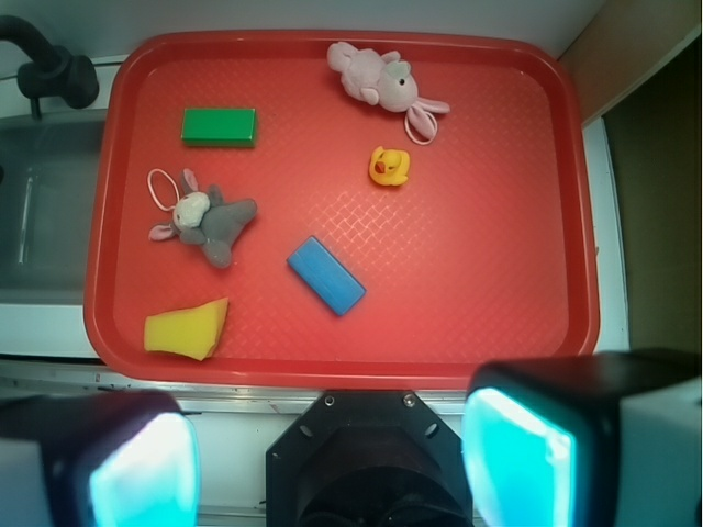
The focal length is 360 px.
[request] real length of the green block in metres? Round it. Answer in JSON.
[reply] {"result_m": 0.06}
